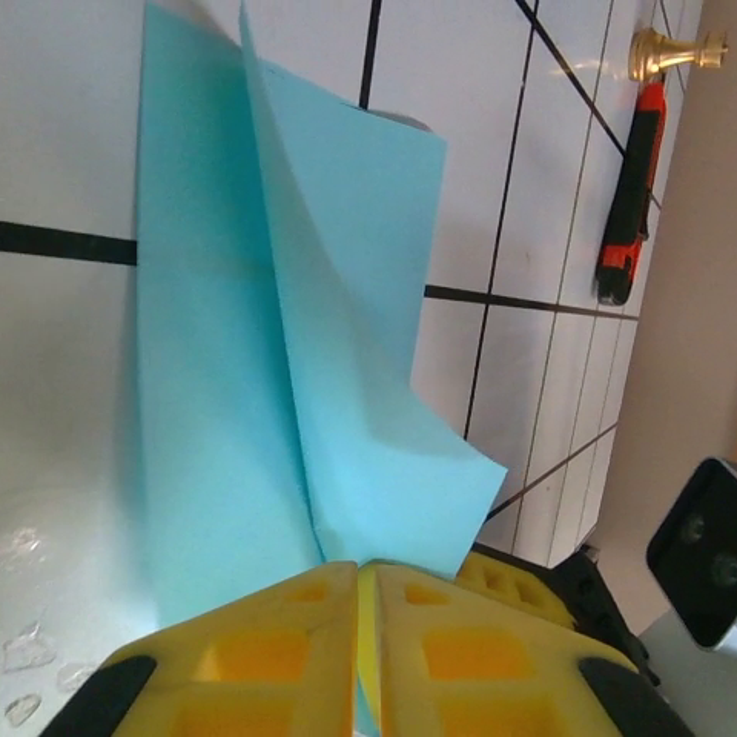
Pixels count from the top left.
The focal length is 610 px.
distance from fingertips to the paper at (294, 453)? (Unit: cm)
around 5.2 centimeters

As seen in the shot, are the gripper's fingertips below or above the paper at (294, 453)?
below

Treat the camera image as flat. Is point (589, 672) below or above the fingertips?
below

